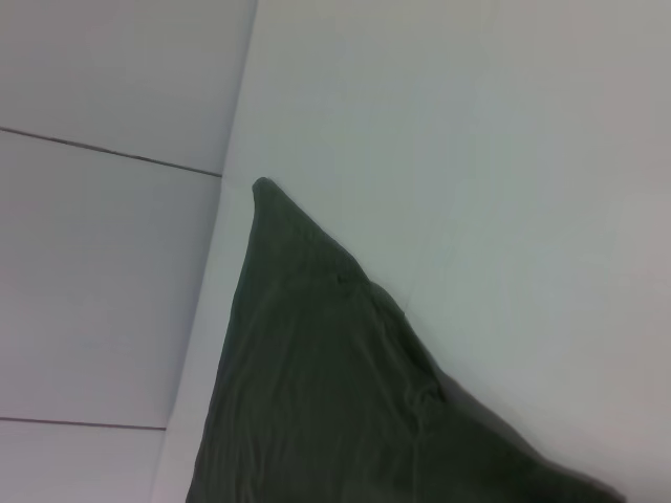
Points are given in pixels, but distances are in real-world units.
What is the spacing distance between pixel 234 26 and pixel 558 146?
0.68 meters

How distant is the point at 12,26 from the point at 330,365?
616 mm

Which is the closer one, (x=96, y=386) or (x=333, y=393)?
(x=333, y=393)

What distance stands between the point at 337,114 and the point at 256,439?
11.01 inches

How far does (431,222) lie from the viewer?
33.4 centimetres

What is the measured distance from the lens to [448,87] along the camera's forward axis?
1.118 feet

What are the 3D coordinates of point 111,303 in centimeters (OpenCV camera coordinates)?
(-31.9, 6.9, 88.6)

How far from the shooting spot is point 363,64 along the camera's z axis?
18.12 inches

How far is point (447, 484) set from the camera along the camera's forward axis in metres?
0.26

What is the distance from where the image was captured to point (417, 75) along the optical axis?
0.38 metres

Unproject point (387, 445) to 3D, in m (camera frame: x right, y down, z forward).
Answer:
(0.024, 0.099, 0.327)

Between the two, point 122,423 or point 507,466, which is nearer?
point 507,466

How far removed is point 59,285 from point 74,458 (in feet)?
0.89

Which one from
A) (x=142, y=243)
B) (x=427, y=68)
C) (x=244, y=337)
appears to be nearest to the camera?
(x=427, y=68)

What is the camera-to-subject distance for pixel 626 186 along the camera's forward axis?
0.22 meters

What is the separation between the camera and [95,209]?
2.763 feet

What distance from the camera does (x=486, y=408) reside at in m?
0.27

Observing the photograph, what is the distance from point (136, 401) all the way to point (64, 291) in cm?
20.0

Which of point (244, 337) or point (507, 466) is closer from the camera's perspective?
point (507, 466)

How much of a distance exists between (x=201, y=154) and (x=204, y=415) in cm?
34.8

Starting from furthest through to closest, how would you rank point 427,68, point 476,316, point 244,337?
1. point 244,337
2. point 427,68
3. point 476,316

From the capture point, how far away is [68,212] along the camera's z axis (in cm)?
83.2

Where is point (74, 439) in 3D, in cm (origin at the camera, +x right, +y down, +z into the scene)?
(-38.6, 27.0, 92.9)
